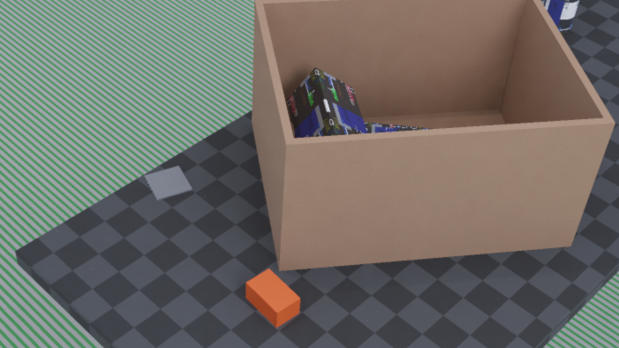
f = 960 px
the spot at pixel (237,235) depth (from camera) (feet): 4.2
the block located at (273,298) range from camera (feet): 3.8
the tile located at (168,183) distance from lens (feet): 4.4
